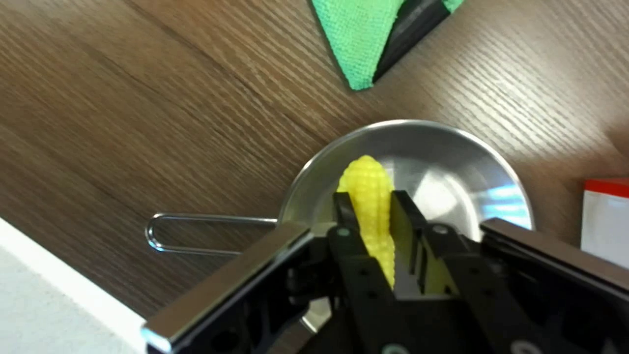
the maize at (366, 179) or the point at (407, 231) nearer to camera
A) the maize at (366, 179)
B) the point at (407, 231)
B

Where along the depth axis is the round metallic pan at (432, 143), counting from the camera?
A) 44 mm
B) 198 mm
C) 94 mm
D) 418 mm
B

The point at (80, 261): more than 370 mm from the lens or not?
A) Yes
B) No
B

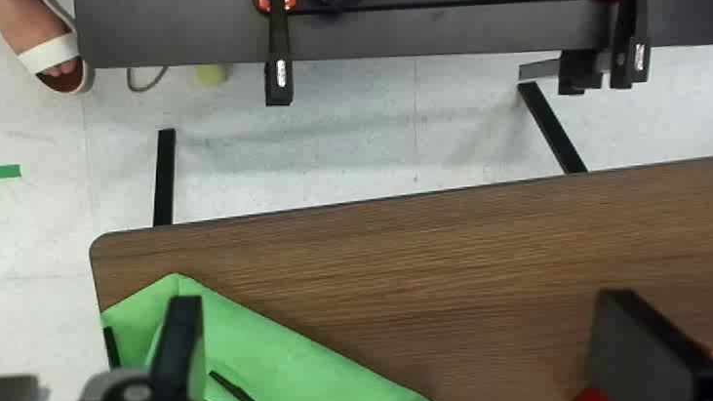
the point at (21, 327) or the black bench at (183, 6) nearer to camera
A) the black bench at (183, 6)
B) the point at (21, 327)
A

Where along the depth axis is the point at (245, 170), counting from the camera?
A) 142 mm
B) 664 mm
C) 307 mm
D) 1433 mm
D

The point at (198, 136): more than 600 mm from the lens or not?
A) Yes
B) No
A

